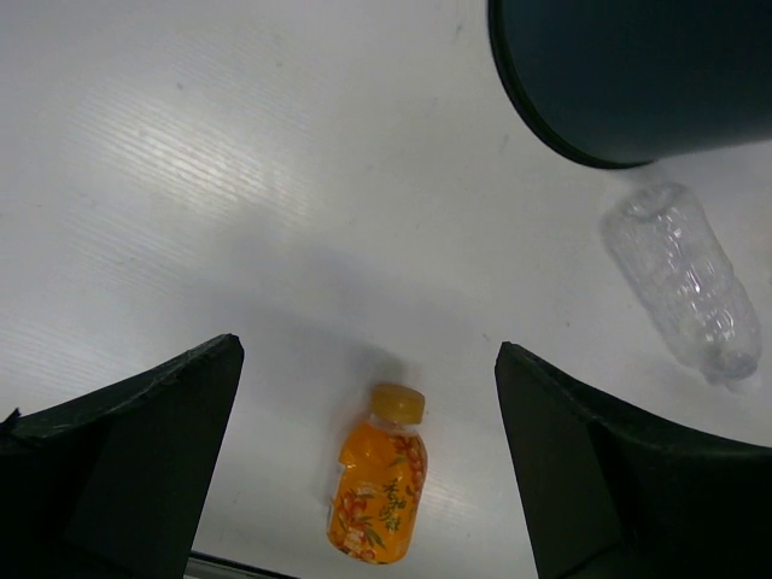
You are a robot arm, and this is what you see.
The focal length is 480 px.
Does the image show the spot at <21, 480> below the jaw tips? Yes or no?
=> Yes
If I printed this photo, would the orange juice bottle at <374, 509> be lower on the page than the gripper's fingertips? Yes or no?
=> Yes
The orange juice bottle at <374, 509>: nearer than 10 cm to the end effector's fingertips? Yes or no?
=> No
